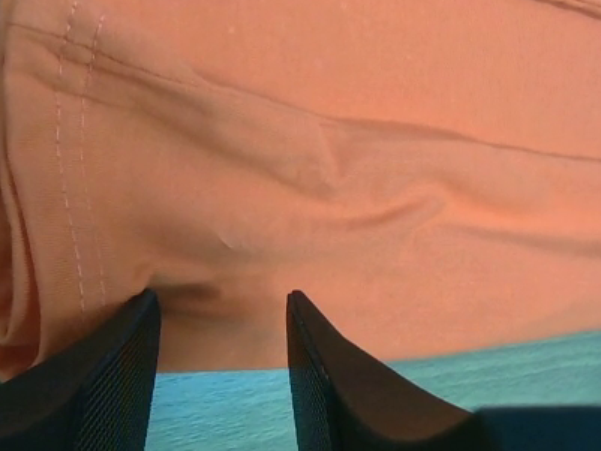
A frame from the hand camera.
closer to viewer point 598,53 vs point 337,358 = point 337,358
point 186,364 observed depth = 15.9 centimetres
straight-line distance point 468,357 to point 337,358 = 15.5 centimetres
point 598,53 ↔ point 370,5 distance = 13.1 centimetres
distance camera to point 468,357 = 23.8 centimetres
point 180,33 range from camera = 14.5 centimetres
